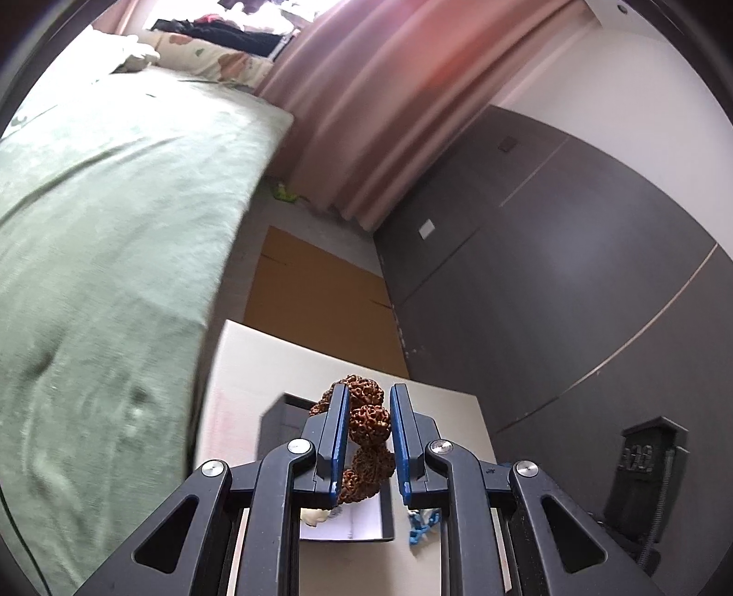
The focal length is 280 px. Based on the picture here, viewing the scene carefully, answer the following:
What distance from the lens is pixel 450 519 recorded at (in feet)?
0.161

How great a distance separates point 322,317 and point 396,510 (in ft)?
2.822

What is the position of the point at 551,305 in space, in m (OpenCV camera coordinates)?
(0.561, 0.014, 0.734)

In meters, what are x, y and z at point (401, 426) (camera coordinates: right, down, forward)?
(0.012, 0.043, 0.088)

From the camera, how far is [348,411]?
0.105 metres

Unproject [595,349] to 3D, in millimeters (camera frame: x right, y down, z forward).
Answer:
(613, 124, 570)

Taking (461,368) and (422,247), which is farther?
(422,247)

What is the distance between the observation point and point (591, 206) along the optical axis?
686 mm

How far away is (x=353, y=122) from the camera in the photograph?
4.109 ft

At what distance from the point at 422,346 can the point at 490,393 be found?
38.7 cm

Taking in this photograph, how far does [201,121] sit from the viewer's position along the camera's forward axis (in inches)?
23.29

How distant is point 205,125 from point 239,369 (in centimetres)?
72.3

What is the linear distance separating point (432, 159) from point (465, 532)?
172.1 cm

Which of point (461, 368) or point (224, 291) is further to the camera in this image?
point (461, 368)

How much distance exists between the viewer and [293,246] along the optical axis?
126.4 cm

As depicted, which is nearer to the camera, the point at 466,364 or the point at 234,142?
the point at 234,142

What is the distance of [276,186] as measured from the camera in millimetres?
1478

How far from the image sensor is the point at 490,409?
781 millimetres

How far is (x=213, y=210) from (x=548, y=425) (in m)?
0.913

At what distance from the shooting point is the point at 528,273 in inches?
33.13

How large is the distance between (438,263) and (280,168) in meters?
0.999

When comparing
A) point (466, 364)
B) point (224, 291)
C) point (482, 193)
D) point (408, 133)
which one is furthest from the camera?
point (408, 133)

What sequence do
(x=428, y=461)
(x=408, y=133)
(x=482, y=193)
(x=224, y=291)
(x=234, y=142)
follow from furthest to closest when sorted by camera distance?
(x=408, y=133), (x=482, y=193), (x=224, y=291), (x=234, y=142), (x=428, y=461)
